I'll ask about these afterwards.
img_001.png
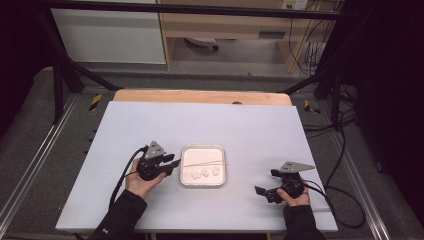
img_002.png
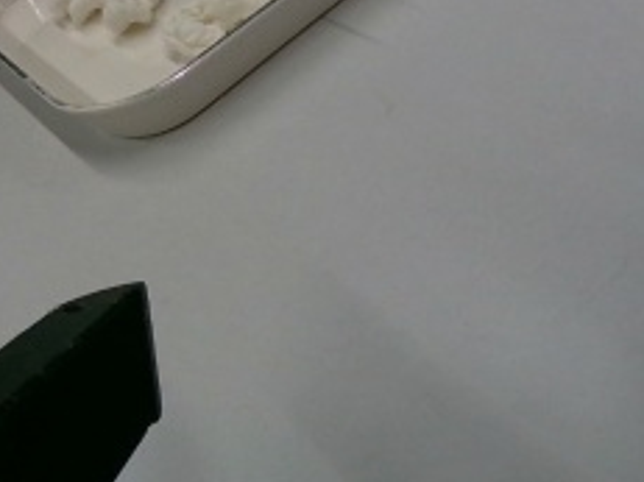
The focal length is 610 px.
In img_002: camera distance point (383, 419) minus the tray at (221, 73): -6.9 centimetres.
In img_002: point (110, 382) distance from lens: 7.8 centimetres.
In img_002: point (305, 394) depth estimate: 12.4 centimetres.
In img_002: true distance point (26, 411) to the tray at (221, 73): 13.8 centimetres.
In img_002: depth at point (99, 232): 17.3 centimetres.
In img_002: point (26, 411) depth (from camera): 6.4 centimetres.
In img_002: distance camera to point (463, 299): 12.6 centimetres.
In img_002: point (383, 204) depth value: 14.8 centimetres.
